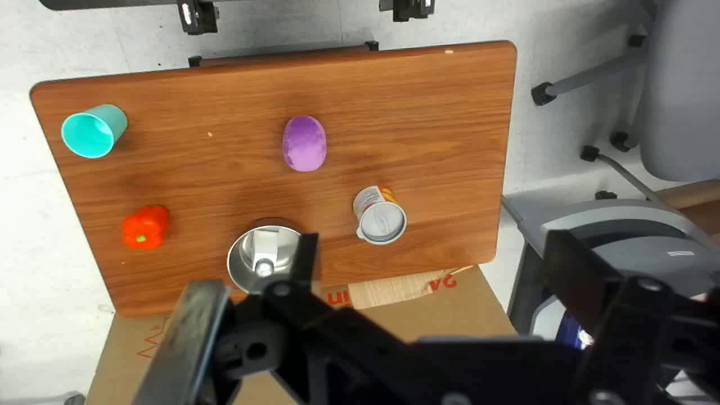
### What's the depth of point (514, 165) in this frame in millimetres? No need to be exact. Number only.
1452

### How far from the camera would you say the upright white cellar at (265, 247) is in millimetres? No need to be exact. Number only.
554

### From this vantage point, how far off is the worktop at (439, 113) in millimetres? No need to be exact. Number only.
559

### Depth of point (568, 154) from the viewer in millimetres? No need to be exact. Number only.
1471

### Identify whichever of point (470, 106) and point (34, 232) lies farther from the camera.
point (34, 232)

